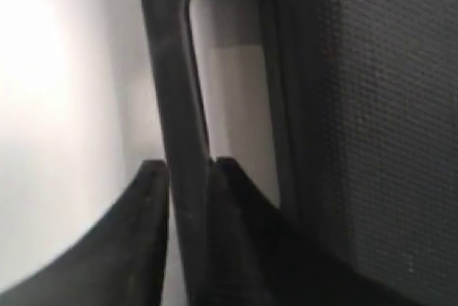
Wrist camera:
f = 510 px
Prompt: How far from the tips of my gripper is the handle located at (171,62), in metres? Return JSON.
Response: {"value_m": 0.042}

